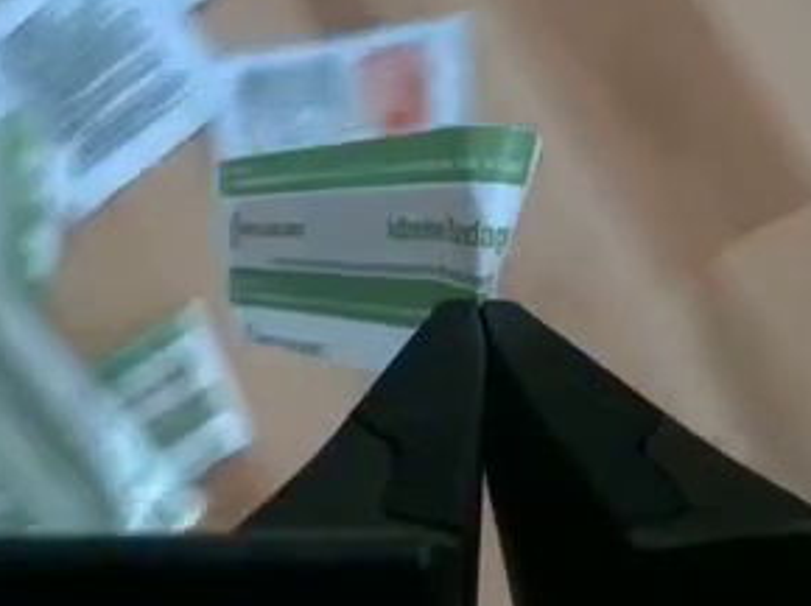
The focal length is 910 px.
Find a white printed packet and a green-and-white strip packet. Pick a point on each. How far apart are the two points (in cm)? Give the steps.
White printed packet: pixel (364, 85), depth ≈ 22.0 cm
Green-and-white strip packet: pixel (65, 453), depth ≈ 20.9 cm
Offset in the image plane ≈ 11.1 cm
Depth offset = 22.0 − 20.9 = 1.1 cm
Total distance = √(offset in the image plane² + depth offset²) = √(11.1² + 1.1²) = 11.2 cm
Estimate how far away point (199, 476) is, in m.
0.205
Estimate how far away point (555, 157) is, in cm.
21.2
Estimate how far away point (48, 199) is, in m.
0.222
